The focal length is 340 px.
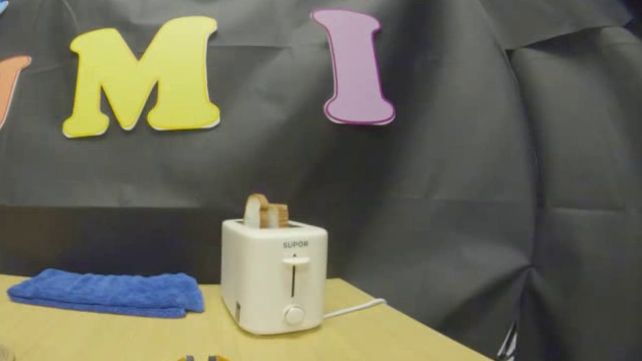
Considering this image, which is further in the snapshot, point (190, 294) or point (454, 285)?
point (454, 285)

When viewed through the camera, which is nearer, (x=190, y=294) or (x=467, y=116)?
(x=190, y=294)

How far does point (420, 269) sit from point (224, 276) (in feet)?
1.40

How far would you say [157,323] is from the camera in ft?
1.38

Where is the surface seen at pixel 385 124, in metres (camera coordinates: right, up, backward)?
(0.144, 0.136, -0.716)

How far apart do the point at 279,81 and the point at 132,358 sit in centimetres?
63.0

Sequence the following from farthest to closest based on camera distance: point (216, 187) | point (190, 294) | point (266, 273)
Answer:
1. point (216, 187)
2. point (190, 294)
3. point (266, 273)

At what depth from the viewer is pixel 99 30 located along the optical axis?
2.073 ft

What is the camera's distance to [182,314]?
46.3 centimetres

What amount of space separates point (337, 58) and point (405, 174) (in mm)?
309

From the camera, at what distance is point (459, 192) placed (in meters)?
0.72

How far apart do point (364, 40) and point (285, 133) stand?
0.32 m

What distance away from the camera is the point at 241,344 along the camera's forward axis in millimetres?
389

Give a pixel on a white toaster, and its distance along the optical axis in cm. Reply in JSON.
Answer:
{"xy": [276, 278], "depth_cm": 42.6}

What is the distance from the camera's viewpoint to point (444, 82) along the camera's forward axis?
0.73 metres

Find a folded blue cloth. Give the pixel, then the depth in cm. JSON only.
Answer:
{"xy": [107, 292], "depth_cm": 49.0}

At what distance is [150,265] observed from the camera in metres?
0.63

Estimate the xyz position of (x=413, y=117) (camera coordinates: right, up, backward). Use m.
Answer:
(0.214, 0.159, -0.722)

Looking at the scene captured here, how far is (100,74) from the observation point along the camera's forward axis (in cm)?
62.4
